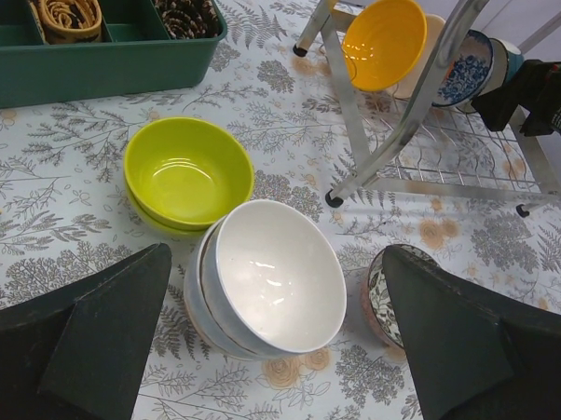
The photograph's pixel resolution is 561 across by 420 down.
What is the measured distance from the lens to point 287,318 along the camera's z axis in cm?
28.8

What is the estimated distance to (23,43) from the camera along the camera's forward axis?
1.280 feet

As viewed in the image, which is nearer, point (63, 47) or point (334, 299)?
point (334, 299)

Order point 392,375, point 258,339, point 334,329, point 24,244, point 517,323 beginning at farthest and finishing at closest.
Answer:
1. point 392,375
2. point 24,244
3. point 334,329
4. point 258,339
5. point 517,323

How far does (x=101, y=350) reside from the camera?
9.4cm

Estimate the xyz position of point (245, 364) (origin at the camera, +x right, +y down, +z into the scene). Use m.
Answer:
(-0.033, 0.145, 0.342)

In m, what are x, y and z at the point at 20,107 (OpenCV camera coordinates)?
(-0.261, -0.103, 0.361)

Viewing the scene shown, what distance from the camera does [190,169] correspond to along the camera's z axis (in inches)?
14.35

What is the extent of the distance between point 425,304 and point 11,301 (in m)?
0.32

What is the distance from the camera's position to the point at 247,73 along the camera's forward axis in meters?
0.51

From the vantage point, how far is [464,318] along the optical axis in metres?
0.09

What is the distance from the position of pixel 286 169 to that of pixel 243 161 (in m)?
0.12

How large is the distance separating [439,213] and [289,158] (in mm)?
244

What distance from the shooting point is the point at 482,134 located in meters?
0.68

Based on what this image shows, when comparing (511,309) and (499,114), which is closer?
(511,309)

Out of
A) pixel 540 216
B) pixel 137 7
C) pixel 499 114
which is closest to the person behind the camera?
pixel 137 7

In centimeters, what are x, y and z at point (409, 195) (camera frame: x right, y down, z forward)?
(18.7, -2.2, 52.8)

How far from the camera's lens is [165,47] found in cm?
36.6

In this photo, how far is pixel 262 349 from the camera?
23.5cm

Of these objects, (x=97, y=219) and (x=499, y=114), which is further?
(x=499, y=114)

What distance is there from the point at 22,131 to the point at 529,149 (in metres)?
0.72

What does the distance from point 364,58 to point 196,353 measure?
1.443 ft

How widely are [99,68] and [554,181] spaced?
65.4cm
